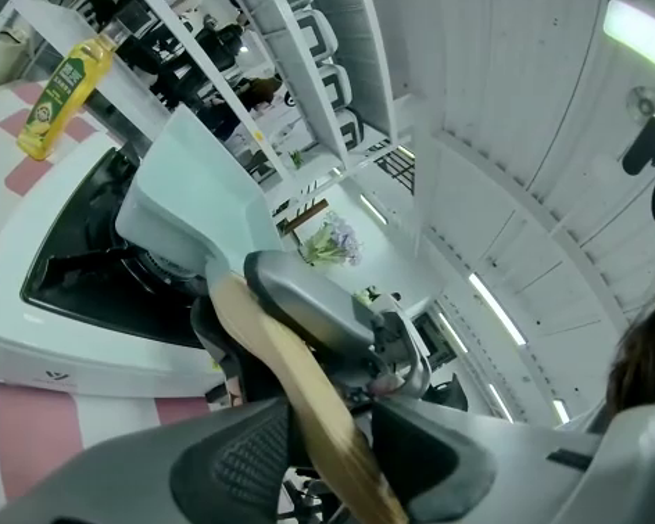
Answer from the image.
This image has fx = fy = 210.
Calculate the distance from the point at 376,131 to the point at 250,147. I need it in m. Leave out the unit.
2.78
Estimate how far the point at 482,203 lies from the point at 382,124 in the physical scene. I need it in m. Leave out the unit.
1.77
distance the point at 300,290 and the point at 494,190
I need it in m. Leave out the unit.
2.87
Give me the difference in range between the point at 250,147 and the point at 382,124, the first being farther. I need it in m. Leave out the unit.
2.06
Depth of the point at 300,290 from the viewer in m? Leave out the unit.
0.09
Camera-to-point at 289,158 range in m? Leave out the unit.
1.62
